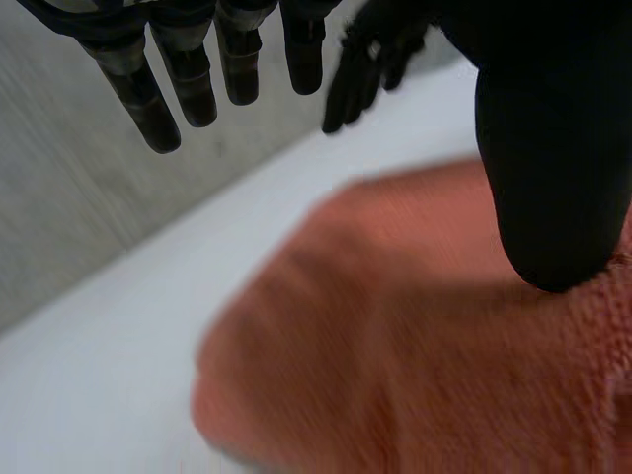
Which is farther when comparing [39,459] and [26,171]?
[26,171]

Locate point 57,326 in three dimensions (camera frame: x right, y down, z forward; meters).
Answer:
(-0.304, 0.101, 0.451)

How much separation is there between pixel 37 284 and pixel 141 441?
44.6 centimetres

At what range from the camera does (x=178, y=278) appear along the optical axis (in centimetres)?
40.7

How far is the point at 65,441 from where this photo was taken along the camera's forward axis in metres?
0.247

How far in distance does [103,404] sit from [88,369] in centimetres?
6.9

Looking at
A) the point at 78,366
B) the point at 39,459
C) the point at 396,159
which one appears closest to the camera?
the point at 39,459

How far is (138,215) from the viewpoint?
0.612 m

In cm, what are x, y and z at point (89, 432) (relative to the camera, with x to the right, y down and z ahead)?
(-14.5, 12.3, 24.5)

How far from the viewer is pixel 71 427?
0.847 feet

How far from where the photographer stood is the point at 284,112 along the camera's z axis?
2.413 ft

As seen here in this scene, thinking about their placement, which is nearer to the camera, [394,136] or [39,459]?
[39,459]

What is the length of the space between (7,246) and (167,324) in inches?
14.12

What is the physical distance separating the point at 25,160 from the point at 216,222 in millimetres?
273

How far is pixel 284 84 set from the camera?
0.727m

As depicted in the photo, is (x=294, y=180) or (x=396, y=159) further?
(x=294, y=180)

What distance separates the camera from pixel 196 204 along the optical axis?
0.661 metres

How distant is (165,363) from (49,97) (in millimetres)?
459

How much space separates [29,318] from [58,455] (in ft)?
1.284

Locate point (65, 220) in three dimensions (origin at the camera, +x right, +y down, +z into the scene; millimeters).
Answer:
(-362, -28, 555)

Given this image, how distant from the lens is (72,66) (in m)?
0.536

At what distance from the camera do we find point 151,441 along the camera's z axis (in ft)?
0.702

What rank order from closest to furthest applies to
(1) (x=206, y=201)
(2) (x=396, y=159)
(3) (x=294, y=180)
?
(2) (x=396, y=159) → (3) (x=294, y=180) → (1) (x=206, y=201)
